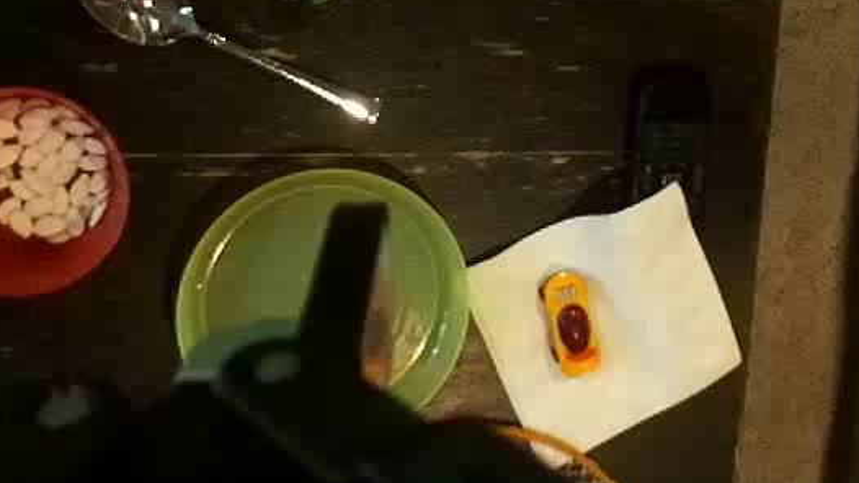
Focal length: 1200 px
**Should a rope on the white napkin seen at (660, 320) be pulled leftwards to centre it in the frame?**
yes

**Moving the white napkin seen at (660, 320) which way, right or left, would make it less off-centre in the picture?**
left

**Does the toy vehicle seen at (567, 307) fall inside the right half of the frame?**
yes

